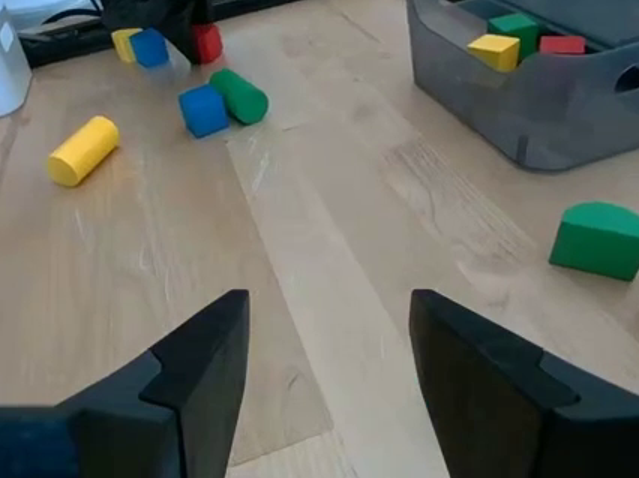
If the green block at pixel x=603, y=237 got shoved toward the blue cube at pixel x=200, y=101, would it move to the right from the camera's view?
no
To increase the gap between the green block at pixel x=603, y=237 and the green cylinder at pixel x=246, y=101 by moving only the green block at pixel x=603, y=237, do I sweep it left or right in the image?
right
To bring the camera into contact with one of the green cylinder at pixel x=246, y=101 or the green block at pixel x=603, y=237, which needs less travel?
the green block
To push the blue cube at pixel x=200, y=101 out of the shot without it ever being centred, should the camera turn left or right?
right
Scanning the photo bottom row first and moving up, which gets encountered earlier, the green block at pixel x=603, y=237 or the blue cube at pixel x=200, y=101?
the green block
